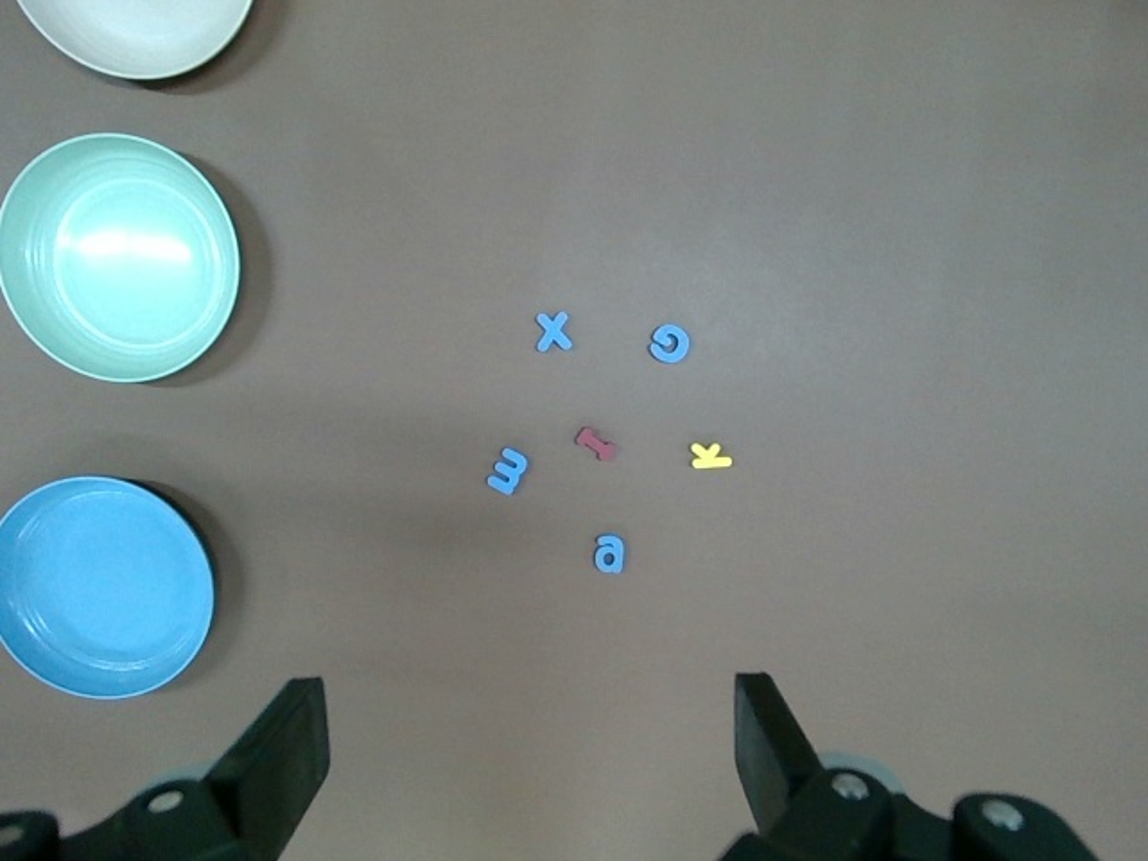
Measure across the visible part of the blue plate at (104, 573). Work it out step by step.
Real span ~ 19.4 cm
Opposite edges: (106, 479), (106, 698)
Apparent span = 698 - 479 = 219 px
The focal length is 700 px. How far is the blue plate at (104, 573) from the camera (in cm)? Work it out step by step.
Depth = focal length * real span / apparent span = 700 * 19.4 / 219 = 62.0 cm
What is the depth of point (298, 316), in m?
0.588
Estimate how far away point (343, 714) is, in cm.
62.8
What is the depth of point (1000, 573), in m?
0.607
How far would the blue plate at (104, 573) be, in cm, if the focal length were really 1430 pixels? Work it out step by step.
Depth = focal length * real span / apparent span = 1430 * 19.4 / 219 = 126.7 cm
